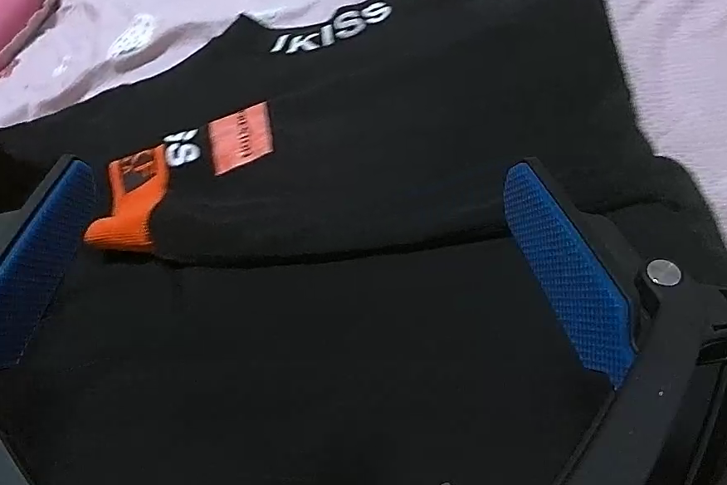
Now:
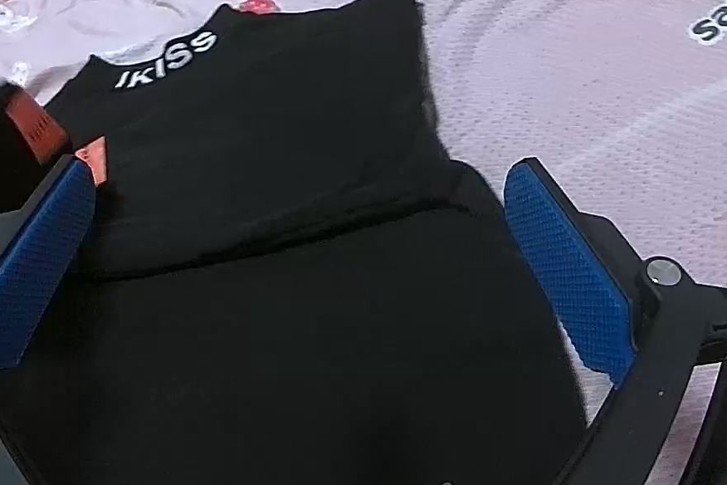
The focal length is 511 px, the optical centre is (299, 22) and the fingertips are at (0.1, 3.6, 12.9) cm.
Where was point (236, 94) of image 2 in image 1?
[417, 71]
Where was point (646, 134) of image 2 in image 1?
out of view
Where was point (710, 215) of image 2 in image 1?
out of view
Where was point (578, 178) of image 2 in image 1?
out of view
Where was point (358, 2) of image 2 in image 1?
out of view
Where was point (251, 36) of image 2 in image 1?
[430, 12]
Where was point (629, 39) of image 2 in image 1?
out of view
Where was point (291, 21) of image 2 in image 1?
[472, 1]
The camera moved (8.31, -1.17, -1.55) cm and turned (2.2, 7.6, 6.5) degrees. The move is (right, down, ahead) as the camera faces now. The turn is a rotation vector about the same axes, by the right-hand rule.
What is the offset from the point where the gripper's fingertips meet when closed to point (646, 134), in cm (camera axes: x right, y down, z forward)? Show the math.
Match in image 1: out of view, so can't triangulate
Estimated depth ≈ 19.6 cm
Right of the camera ≈ 16.4 cm
Down from the camera ≈ 5.3 cm
From the fingertips = (right, down, depth) - fingertips = (16.4, 5.3, 19.6) - (0.1, 3.6, 12.9) = (16.3, 1.7, 6.7) cm
Between the fingers? no
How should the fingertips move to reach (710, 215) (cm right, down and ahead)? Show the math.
Match in image 1: out of view, so can't triangulate
Estimated depth ≈ 14.6 cm
Right of the camera ≈ 16.8 cm
Down from the camera ≈ 7.9 cm
From the fingertips = (right, down, depth) - fingertips = (16.8, 7.9, 14.6) - (0.1, 3.6, 12.9) = (16.7, 4.3, 1.7) cm
Between the fingers? no
